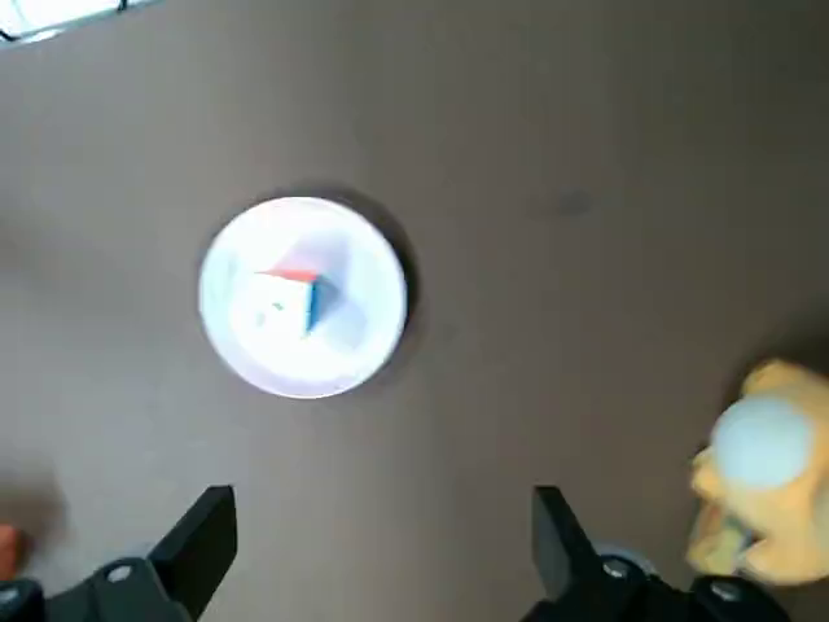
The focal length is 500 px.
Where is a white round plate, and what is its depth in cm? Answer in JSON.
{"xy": [363, 344], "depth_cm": 47.2}
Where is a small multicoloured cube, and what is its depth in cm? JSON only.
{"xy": [292, 299], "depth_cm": 42.4}
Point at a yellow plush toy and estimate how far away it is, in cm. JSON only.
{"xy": [766, 480], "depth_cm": 38.7}
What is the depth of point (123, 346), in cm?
48.2
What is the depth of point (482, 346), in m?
0.482
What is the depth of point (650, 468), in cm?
50.4
